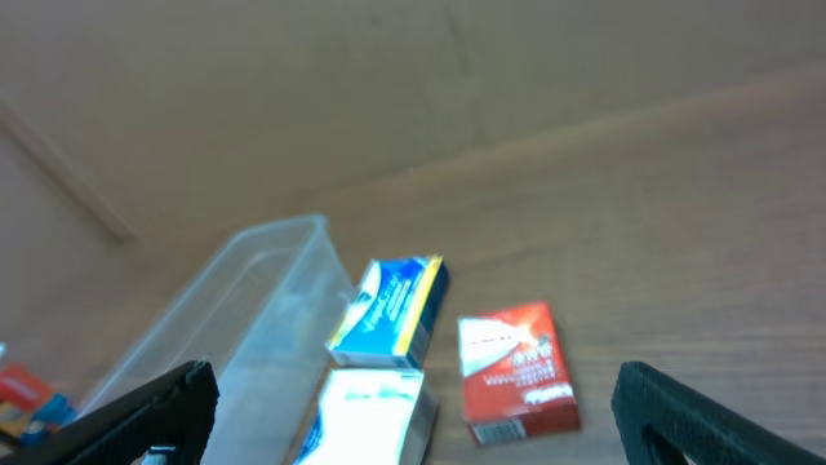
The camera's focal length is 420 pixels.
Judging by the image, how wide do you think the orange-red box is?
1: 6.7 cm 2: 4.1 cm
1
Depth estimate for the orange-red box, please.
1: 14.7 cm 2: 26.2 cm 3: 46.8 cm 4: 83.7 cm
2
